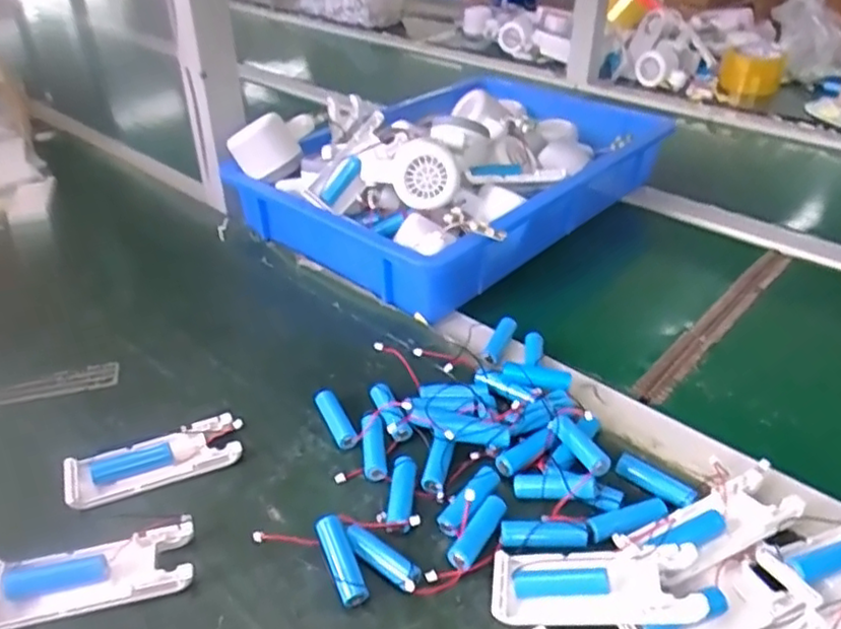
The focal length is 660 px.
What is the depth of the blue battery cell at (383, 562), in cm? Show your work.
Opposite edges: (346, 530), (416, 584)
Real span ≈ 4.9 cm
Apparent span = √((416 − 346)² + (584 − 530)²) = 88 px
Depth = focal length × real span ÷ apparent span = 660 × 4.9 ÷ 88 = 36.8 cm
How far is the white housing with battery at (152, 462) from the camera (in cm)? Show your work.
Opposite edges: (63, 495), (241, 443)
Real span ≈ 12.2 cm
Apparent span = √((241 − 63)² + (495 − 443)²) = 185 px
Depth = focal length × real span ÷ apparent span = 660 × 12.2 ÷ 185 = 43.5 cm
